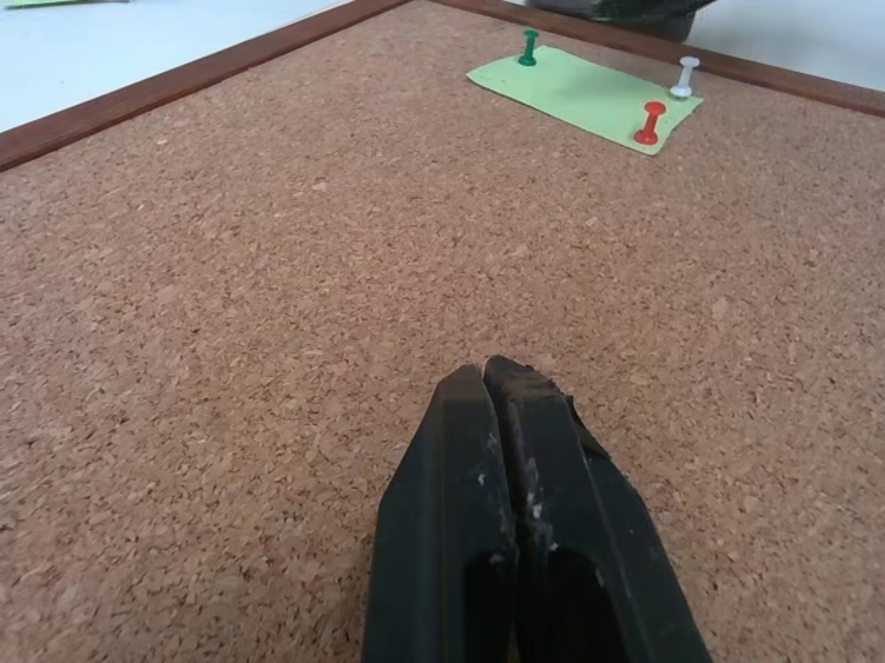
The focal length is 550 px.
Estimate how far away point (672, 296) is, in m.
0.13
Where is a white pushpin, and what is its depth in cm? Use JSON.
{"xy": [681, 90], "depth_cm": 19.7}
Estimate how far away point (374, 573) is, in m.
0.06
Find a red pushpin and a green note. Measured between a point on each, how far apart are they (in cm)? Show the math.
Red pushpin: at (646, 137), depth ≈ 17.8 cm
Green note: at (595, 97), depth ≈ 19.5 cm
Offset in the image plane ≈ 2.4 cm
Depth offset = 19.5 − 17.8 = 1.7 cm
Distance = √(offset in the image plane² + depth offset²) = √(2.4² + 1.7²) = 2.9 cm
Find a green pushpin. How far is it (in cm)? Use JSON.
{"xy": [527, 58], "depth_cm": 20.9}
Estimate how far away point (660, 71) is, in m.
0.22
